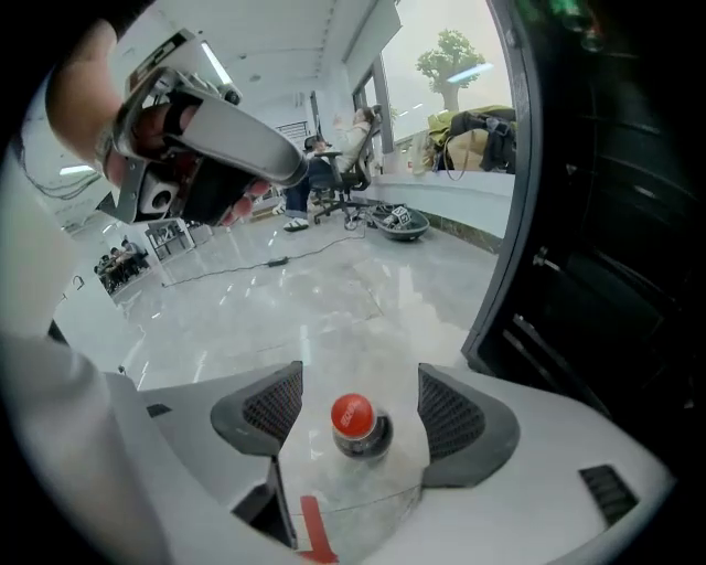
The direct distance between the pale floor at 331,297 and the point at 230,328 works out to 39.9cm.
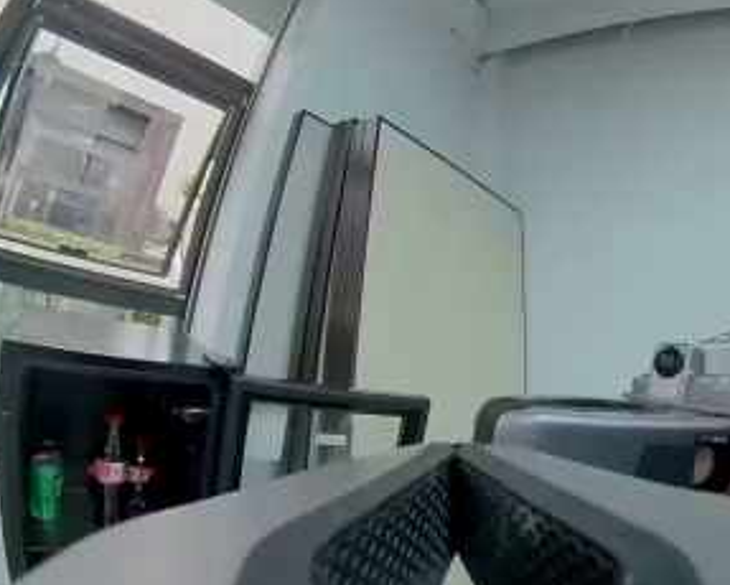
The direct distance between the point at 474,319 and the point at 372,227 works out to 50.8cm.
